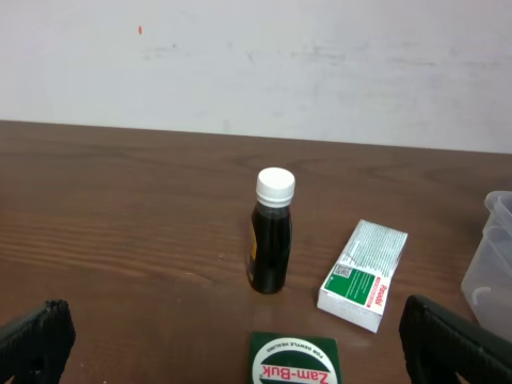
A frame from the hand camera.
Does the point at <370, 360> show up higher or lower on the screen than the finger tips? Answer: In the photo, the point at <370, 360> appears lower than the finger tips.
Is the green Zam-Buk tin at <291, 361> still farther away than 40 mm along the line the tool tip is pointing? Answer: yes
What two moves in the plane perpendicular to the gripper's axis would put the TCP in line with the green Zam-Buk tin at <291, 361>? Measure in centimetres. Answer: Move 4.3 cm to the right and 13.3 cm down.
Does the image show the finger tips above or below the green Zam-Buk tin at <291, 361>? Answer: The finger tips appear above the green Zam-Buk tin at <291, 361> in the image.
